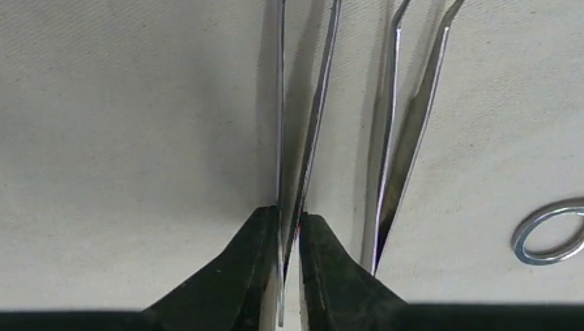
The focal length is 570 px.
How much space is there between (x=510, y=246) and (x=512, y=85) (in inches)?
2.65

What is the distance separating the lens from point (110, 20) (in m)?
0.106

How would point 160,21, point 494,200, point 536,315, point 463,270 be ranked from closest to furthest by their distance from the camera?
point 536,315 < point 160,21 < point 494,200 < point 463,270

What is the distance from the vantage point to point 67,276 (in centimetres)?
15.3

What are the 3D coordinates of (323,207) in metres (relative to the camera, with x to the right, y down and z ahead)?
(0.008, 0.011, 0.152)

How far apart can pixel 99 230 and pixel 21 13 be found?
6.1 cm

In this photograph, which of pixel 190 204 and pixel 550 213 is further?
pixel 550 213

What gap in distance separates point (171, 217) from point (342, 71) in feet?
0.190

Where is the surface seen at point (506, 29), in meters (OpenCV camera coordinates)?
(0.047, -0.030, 0.123)

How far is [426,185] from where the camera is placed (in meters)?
0.153

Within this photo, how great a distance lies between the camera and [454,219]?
0.544 feet

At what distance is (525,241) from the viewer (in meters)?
0.181

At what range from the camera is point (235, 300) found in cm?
8.6

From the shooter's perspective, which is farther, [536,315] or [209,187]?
[209,187]

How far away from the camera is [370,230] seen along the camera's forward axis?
0.526 ft

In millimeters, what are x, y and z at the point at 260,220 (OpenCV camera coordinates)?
(-7, 13, 133)

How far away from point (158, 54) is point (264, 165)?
0.128ft

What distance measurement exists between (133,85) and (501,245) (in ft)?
0.409

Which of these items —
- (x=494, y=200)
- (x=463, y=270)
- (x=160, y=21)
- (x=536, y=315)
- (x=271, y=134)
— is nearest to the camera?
(x=536, y=315)

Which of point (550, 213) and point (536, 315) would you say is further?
point (550, 213)

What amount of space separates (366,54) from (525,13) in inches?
1.41

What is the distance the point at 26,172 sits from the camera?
12.7 centimetres

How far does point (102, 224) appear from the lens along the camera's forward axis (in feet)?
0.466
